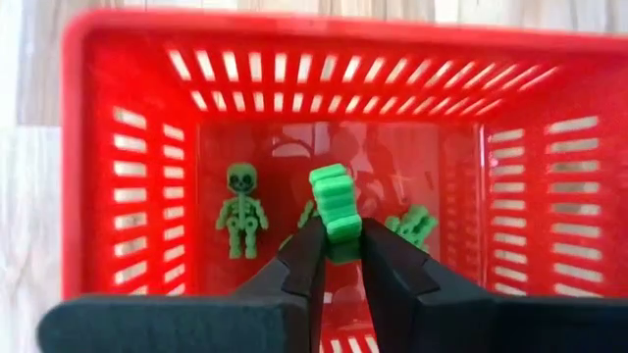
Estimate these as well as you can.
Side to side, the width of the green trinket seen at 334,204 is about 1.1 centimetres.
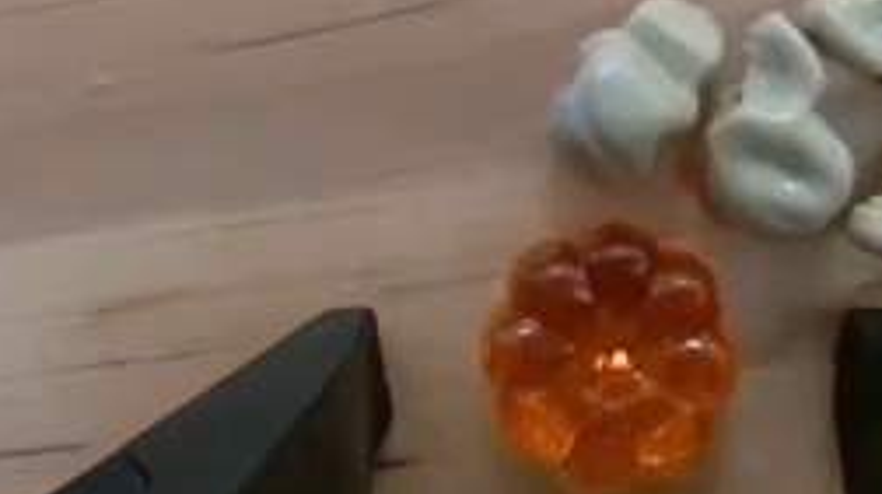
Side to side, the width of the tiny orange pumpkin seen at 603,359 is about 2.1 centimetres.
